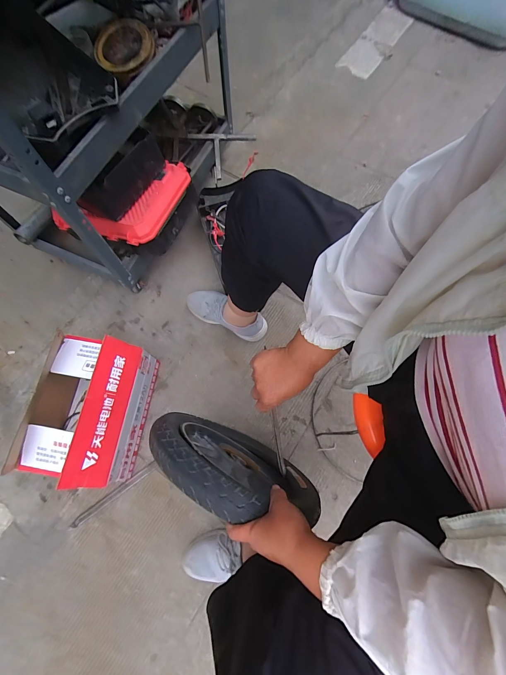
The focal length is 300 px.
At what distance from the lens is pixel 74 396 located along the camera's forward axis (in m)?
0.821

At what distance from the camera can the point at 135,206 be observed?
743 millimetres

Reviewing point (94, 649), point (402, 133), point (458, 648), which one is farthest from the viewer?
point (402, 133)

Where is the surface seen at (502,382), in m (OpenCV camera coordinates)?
(0.154, 0.028, 0.184)

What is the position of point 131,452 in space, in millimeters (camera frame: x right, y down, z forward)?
(-297, 281, 733)

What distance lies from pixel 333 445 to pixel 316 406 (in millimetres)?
104

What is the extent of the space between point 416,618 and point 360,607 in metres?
0.044

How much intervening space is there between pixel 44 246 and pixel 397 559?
106.1cm

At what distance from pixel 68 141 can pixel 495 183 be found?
0.672 m

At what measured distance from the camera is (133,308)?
90.9cm

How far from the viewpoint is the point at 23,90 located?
0.598 metres

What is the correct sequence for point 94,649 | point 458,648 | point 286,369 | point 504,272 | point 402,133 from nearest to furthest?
point 504,272 < point 458,648 < point 286,369 < point 94,649 < point 402,133

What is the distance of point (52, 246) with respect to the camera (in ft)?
2.802

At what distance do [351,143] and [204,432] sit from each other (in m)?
1.163

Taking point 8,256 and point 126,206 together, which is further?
point 8,256

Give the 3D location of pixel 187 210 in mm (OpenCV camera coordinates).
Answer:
(-183, -354, 836)

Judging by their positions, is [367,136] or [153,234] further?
[367,136]

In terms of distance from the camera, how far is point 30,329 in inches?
35.65

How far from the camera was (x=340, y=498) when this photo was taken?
2.414ft

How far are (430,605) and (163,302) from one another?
86.0cm

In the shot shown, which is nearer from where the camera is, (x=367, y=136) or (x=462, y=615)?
(x=462, y=615)

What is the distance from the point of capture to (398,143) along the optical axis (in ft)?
3.693

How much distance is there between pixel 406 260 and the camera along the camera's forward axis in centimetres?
28.9
